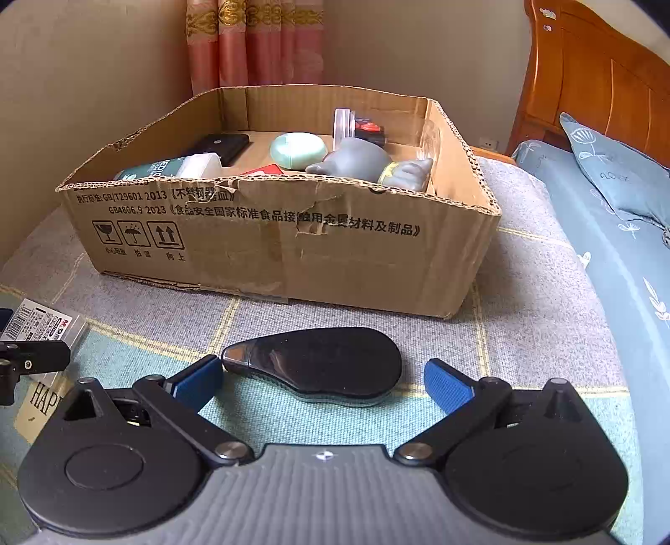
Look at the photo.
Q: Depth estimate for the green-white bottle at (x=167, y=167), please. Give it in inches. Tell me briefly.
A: The z-distance from the camera to the green-white bottle at (x=167, y=167) is 7.0 in.
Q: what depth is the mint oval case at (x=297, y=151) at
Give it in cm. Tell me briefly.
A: The estimated depth of the mint oval case at (x=297, y=151) from the camera is 25.0 cm.
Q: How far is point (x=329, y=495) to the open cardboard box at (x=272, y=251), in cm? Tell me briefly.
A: distance from point (x=329, y=495) to the open cardboard box at (x=272, y=251) is roughly 12.1 cm
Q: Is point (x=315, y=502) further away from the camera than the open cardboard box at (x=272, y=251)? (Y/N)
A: N.
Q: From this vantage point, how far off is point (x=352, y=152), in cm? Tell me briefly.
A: The camera sees point (x=352, y=152) at a depth of 18.9 cm.
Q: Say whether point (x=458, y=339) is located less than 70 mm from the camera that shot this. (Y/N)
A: N.
